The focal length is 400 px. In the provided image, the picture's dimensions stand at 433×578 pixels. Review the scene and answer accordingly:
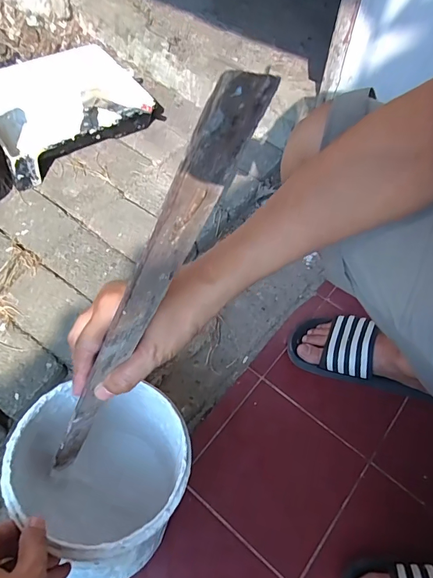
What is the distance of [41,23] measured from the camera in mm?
1213

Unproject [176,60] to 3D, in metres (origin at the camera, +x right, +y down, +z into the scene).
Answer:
(-0.102, -0.586, 1.018)

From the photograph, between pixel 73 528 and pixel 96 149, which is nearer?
pixel 73 528

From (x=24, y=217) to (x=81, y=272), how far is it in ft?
0.640

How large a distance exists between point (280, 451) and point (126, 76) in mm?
925

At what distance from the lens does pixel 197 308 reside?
12.51 inches

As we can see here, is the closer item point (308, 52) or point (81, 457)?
point (81, 457)

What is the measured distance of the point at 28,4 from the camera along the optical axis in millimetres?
1225

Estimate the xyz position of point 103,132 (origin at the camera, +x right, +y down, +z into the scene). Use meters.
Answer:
(-0.251, -0.348, 0.884)

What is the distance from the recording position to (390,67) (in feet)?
2.160

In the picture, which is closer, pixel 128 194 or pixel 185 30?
pixel 128 194

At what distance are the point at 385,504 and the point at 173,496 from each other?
0.360 metres

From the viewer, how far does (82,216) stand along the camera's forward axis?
82.0 cm

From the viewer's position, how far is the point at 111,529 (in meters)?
0.503

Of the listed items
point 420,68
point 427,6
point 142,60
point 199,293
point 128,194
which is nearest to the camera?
point 199,293

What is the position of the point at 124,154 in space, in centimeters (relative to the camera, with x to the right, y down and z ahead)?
(-21.3, -31.3, 92.1)

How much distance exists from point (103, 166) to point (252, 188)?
0.340 meters

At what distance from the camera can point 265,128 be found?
923 mm

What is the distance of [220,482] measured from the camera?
585 mm

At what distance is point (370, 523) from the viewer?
56.7 cm

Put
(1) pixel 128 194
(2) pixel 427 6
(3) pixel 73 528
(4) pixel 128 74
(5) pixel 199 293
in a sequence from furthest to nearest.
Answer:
(4) pixel 128 74
(1) pixel 128 194
(2) pixel 427 6
(3) pixel 73 528
(5) pixel 199 293

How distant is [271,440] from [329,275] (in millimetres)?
312

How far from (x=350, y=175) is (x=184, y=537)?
20.05 inches
